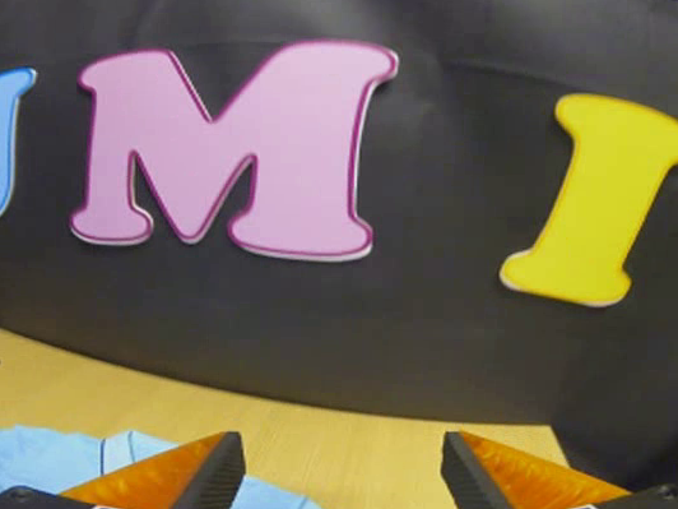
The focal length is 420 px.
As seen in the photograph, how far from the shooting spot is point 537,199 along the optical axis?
441 millimetres

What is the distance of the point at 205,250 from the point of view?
49.9 cm

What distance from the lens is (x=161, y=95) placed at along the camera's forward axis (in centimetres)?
43.1

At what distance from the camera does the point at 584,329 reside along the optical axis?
1.640ft

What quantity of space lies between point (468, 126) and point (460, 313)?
26.6 cm

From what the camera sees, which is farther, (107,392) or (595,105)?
(107,392)

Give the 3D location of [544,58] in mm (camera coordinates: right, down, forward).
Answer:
(240, -267, 382)

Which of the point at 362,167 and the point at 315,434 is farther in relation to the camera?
the point at 315,434

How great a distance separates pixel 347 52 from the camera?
1.342 ft

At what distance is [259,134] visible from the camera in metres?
0.446

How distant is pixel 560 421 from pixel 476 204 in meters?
0.459

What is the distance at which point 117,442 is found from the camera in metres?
0.454

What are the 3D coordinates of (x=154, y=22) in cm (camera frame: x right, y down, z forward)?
(-24.0, -35.0, 41.1)

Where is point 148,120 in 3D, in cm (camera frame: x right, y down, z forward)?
(-23.5, -19.1, 44.0)

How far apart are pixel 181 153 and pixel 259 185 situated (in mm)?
109

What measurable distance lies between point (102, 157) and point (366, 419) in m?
0.633

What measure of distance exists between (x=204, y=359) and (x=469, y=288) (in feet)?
1.327

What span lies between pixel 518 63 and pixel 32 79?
669mm

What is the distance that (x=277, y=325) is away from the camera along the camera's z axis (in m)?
0.535

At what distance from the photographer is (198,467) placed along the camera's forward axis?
0.107 m
